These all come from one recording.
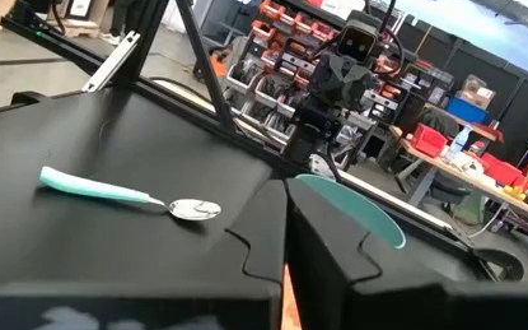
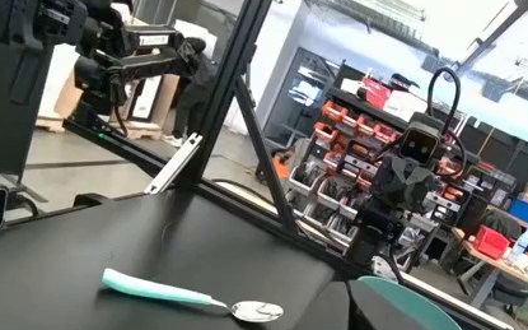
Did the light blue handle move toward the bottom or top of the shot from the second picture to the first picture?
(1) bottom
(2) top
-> 2
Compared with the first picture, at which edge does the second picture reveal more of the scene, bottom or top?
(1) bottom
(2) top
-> 2
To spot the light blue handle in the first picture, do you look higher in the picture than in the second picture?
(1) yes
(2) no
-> 1
